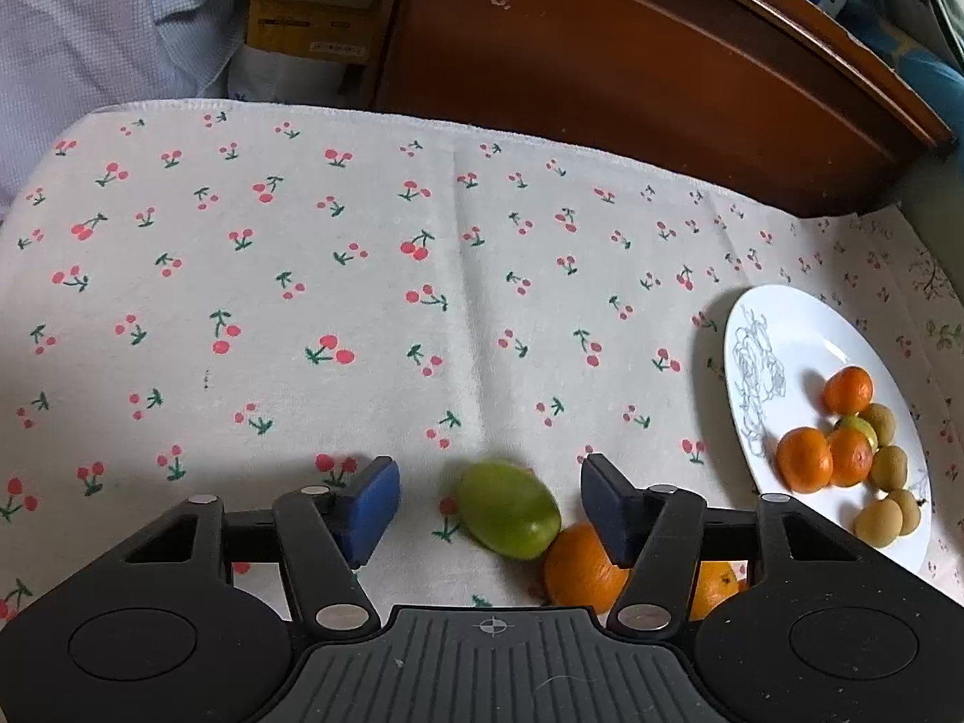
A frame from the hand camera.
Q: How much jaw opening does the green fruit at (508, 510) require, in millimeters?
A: 37 mm
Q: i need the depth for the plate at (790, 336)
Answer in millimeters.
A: 284 mm
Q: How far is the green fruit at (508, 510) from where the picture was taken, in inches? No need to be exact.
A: 6 in
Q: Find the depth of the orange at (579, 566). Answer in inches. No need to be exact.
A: 6 in
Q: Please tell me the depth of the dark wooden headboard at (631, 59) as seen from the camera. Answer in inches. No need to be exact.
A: 12 in
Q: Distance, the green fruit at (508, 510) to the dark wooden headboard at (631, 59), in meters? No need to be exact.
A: 0.30 m
